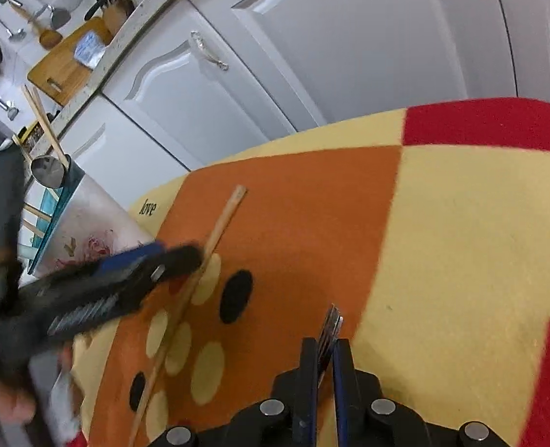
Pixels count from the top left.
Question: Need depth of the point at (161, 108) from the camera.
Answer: 0.714 metres, roughly.

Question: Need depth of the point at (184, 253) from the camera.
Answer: 0.186 metres, roughly.

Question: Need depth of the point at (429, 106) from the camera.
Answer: 0.182 metres, roughly.

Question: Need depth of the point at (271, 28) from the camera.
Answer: 0.432 metres, roughly.

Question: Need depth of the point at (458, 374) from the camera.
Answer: 0.089 metres, roughly.

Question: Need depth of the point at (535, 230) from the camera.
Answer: 0.097 metres, roughly.

